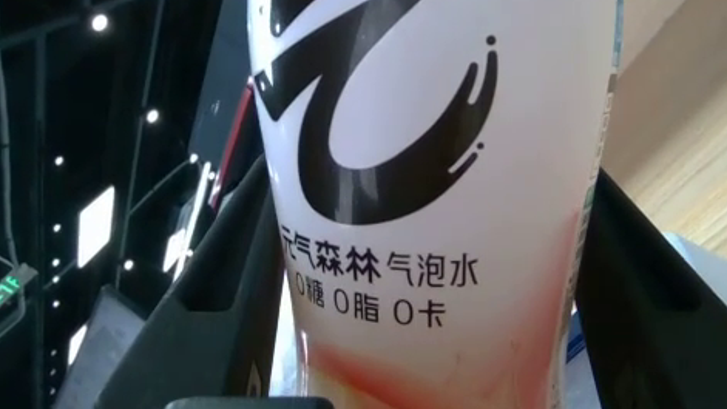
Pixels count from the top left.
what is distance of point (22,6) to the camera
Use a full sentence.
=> The picture puts point (22,6) at a depth of 2.67m.
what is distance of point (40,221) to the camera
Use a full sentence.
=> The picture puts point (40,221) at a depth of 3.52m.
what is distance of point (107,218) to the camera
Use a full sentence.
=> The picture puts point (107,218) at a depth of 4.10m.
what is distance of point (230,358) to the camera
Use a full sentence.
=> The picture puts point (230,358) at a depth of 0.08m.
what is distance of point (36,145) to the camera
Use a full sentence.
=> The picture puts point (36,145) at a depth of 3.20m.
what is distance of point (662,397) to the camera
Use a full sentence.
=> The picture puts point (662,397) at a depth of 0.07m.
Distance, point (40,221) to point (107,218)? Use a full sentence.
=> The distance separating point (40,221) and point (107,218) is roughly 0.60m.
